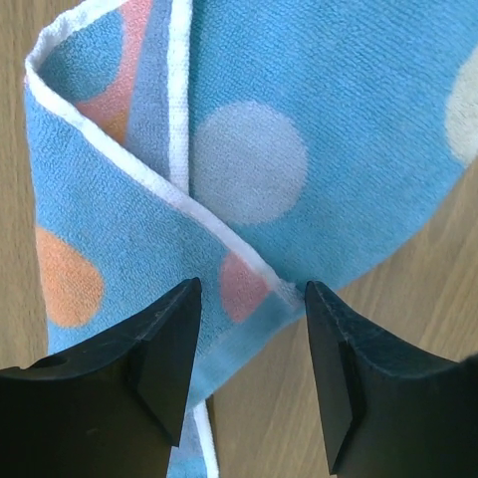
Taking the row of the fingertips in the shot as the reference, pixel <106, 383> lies below it.
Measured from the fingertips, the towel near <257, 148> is 52 millimetres away.
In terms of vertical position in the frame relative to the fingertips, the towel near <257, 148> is further up.
